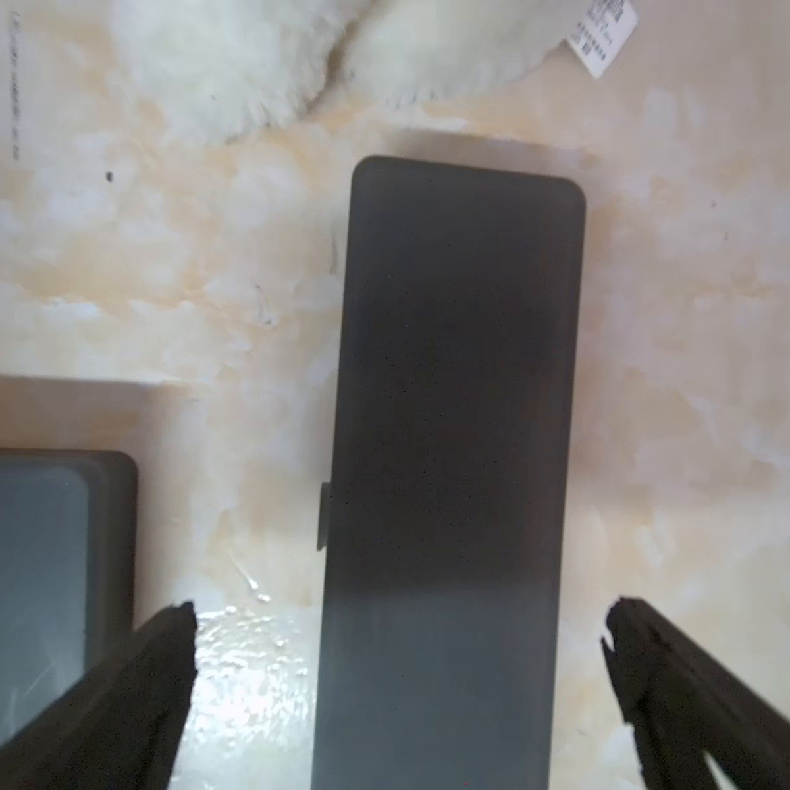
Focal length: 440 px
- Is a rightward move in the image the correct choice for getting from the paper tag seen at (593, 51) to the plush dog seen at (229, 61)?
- No.
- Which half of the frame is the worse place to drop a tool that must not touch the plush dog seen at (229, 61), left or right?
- Left.
